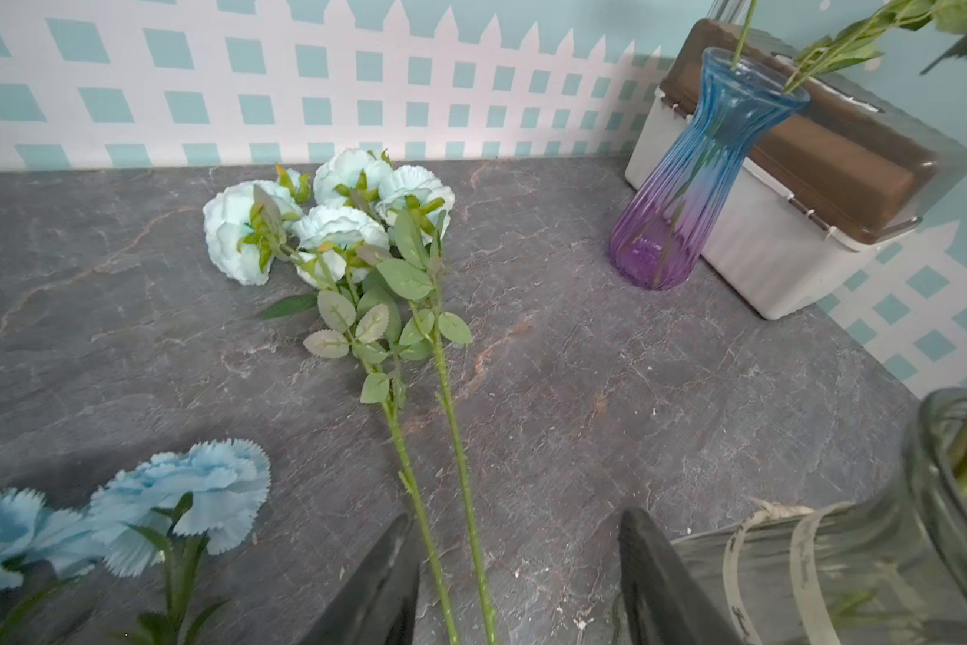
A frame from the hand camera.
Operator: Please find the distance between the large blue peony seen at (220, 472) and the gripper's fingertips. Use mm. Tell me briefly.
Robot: Distance is 202 millimetres.
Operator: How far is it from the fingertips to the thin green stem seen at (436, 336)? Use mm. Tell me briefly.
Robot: About 223 millimetres.
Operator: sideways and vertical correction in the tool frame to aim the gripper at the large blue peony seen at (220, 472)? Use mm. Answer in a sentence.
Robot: The gripper should go 161 millimetres to the left and 80 millimetres down.
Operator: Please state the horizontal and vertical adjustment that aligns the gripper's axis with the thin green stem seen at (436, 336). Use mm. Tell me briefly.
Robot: Move 63 millimetres to the left and 66 millimetres down.
